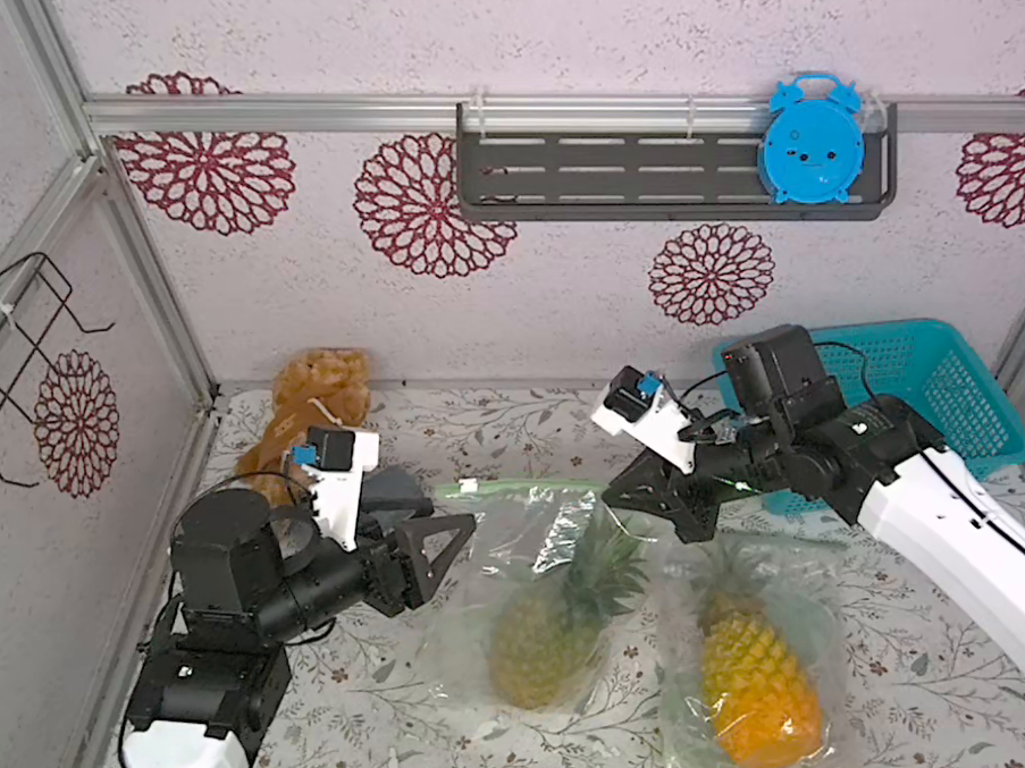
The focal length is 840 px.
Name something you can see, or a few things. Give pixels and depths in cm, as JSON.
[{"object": "blue alarm clock", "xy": [812, 145], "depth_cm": 90.2}]
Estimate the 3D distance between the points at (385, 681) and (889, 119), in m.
0.839
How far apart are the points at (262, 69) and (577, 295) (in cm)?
46.7
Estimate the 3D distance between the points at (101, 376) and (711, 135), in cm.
77.7
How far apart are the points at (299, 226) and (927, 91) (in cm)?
76.6
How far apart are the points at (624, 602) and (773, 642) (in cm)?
17.3
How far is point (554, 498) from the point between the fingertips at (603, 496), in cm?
4.6
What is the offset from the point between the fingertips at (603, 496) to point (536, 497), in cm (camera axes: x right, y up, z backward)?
-5.9, 0.0, 2.3
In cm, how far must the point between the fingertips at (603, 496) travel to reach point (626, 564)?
8.3
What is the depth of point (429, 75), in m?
0.928
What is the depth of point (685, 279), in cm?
116.1
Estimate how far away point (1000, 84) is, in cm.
94.5
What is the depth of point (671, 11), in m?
0.884
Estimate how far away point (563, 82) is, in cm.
93.6
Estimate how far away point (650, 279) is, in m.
1.157
